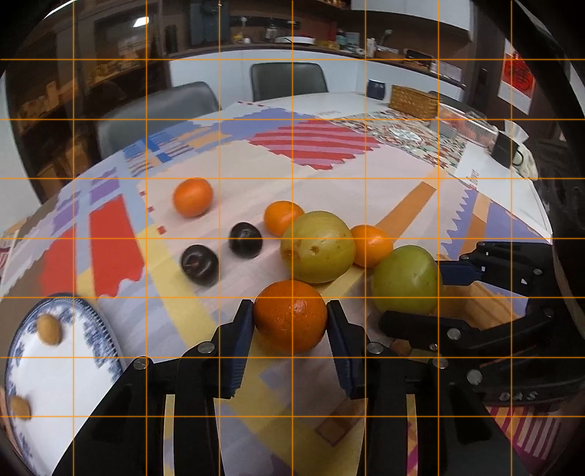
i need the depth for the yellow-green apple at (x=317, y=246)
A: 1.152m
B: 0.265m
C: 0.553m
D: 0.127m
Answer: D
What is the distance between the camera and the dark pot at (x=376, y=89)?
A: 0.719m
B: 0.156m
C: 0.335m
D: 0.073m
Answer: A
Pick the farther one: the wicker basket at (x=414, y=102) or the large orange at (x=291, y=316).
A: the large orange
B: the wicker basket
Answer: B
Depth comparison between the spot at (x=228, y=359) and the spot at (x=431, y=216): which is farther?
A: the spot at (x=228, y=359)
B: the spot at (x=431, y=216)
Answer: B
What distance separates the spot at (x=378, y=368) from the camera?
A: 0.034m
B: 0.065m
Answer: B
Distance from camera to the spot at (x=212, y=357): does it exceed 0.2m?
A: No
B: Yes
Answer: A
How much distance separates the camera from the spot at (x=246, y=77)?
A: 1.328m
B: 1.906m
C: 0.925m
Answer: C
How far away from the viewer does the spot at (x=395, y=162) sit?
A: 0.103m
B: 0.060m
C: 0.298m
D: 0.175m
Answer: C
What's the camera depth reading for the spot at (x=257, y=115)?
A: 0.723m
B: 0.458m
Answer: B
